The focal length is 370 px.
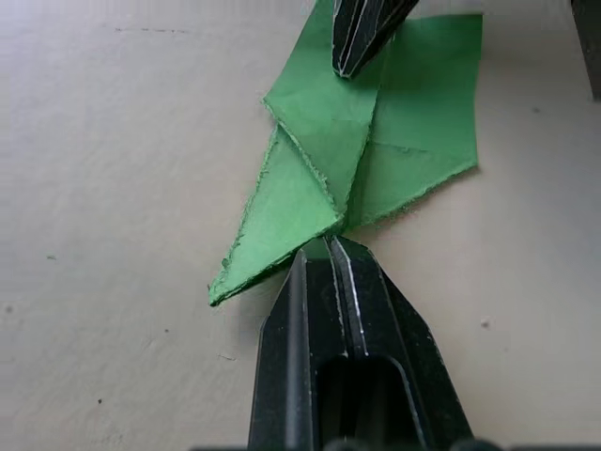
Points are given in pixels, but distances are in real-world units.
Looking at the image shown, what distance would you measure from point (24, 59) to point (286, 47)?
10.7 cm

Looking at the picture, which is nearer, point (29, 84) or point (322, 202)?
point (322, 202)

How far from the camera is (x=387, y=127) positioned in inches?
5.06

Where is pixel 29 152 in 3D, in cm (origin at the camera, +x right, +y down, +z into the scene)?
(-9.3, -2.5, 12.5)

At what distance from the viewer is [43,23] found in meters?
0.160

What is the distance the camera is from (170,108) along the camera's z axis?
0.450 ft

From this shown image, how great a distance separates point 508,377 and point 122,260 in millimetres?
110

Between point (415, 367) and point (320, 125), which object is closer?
point (415, 367)

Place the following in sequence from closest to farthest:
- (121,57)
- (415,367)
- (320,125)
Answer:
(415,367) < (320,125) < (121,57)

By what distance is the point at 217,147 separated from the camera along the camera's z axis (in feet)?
0.415

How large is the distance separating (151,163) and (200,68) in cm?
5.1

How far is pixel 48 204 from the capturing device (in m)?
0.116

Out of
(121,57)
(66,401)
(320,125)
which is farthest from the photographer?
(121,57)

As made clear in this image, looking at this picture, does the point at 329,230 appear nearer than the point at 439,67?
Yes

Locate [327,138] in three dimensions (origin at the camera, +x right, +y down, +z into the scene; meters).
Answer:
(0.009, -0.028, 0.119)

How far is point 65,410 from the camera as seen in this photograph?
87 mm

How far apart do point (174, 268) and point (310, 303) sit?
56mm

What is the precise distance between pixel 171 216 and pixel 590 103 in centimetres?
16.4

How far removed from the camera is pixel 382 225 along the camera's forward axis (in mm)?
110

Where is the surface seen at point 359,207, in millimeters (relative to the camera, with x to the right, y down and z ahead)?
(17, -5, 109)

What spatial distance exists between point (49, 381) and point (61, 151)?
0.076 m

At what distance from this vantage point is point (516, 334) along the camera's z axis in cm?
9.9

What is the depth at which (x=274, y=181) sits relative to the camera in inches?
4.43
